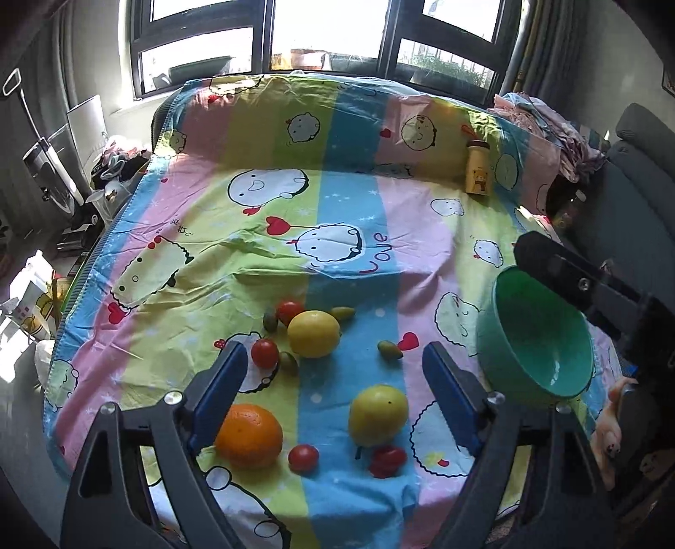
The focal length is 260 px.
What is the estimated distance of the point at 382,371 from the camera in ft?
0.930

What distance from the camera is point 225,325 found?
0.882 ft

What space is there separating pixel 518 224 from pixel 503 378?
0.475 metres

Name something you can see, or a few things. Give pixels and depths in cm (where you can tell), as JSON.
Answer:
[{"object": "lemon", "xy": [314, 334], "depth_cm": 26.1}, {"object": "yellow-green fruit", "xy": [379, 415], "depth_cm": 20.3}, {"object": "green bowl", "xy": [540, 338], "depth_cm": 31.6}, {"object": "yellow bear bottle", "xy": [478, 168], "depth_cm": 52.0}, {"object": "striped cartoon cloth", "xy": [346, 203], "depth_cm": 47.6}, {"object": "vacuum", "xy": [47, 169]}]

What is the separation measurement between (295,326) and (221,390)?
0.592 feet

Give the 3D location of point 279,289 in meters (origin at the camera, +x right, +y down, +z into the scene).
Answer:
(-0.076, 0.017, 0.323)

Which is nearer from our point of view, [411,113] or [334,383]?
[334,383]

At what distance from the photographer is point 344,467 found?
0.676 ft

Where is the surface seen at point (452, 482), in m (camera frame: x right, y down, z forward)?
(0.112, 0.204, 0.177)

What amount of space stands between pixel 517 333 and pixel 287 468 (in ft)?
1.191

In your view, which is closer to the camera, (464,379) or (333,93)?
(464,379)

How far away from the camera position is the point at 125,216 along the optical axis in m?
0.378

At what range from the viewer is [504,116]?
585 mm

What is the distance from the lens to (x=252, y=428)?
0.603 feet

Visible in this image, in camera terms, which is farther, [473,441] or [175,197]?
[175,197]

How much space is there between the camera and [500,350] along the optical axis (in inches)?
9.22

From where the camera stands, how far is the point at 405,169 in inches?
23.33

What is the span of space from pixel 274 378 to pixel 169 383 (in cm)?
12.9
